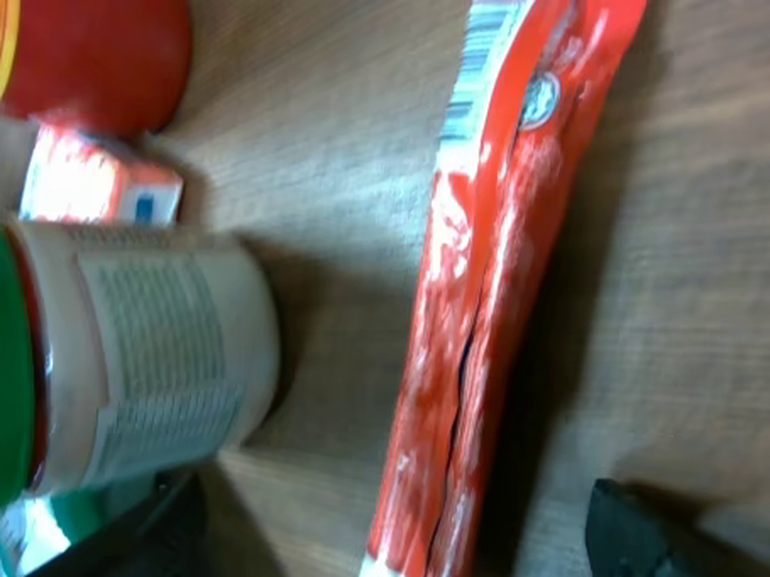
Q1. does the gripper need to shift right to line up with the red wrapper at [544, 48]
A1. yes

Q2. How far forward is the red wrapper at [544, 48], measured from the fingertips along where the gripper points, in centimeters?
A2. about 2.7 centimeters

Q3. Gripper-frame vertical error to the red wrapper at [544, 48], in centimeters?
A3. 7.2 centimeters up

